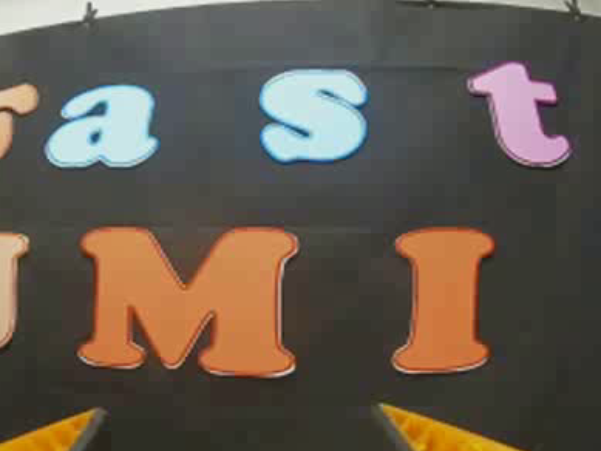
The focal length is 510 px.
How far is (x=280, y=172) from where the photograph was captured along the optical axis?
81.4cm

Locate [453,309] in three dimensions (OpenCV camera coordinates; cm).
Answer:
(24.2, 14.7, 76.0)

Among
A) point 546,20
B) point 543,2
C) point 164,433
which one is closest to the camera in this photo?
point 164,433

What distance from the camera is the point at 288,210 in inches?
31.43

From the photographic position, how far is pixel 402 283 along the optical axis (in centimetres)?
76.7

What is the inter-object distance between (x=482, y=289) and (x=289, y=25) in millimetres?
635

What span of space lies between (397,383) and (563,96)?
0.670 meters

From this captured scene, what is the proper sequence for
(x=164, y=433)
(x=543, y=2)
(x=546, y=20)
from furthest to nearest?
(x=543, y=2)
(x=546, y=20)
(x=164, y=433)

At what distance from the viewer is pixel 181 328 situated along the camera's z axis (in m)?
0.751

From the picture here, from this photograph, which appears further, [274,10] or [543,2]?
[543,2]

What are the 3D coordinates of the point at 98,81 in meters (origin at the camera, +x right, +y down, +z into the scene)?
(-0.375, -0.320, 0.871)

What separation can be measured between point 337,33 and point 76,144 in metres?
0.535

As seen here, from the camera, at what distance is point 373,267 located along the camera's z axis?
0.772 m

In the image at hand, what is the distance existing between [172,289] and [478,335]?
0.491 metres

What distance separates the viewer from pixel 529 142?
0.831 metres

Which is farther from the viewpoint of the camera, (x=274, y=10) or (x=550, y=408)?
(x=274, y=10)

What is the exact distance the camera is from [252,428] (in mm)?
717

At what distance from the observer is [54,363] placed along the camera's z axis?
0.746 m

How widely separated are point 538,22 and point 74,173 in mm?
976

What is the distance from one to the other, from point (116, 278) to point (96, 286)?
4.0cm

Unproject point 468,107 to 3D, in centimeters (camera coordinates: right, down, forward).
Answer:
(30.2, -23.8, 84.3)

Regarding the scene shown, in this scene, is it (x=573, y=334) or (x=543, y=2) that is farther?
(x=543, y=2)

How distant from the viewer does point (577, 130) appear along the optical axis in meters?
0.835
